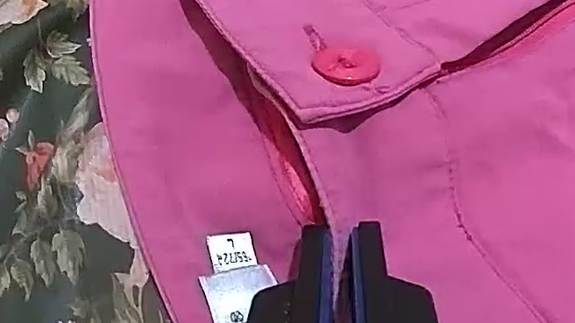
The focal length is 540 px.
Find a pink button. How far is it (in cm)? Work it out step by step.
Location: (342, 66)
Edge pixels: (312, 66), (379, 66)
Size in pixels = 379 - 312 = 67 px
True size: about 1.7 cm
Distance from the camera = focal length * true size / size in pixels = 540 * 1.7 / 67 = 13.7 cm
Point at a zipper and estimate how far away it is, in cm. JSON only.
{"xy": [571, 6], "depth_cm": 18.3}
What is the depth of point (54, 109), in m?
0.168
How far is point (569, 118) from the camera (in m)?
0.162
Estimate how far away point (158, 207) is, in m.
0.125
